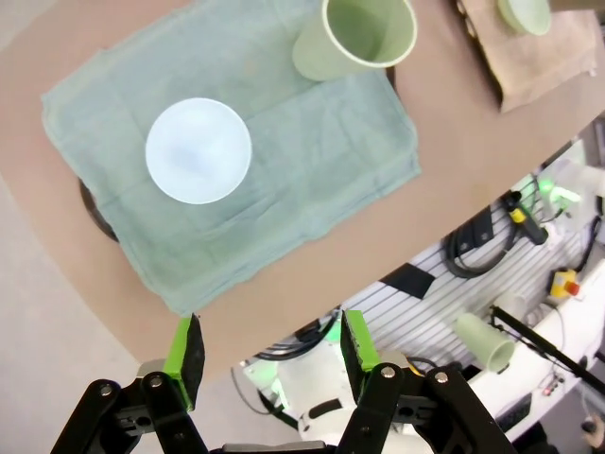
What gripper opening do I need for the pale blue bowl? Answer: 11.7cm.
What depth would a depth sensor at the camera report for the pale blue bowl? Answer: 35.5cm.
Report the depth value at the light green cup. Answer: 33.1cm.
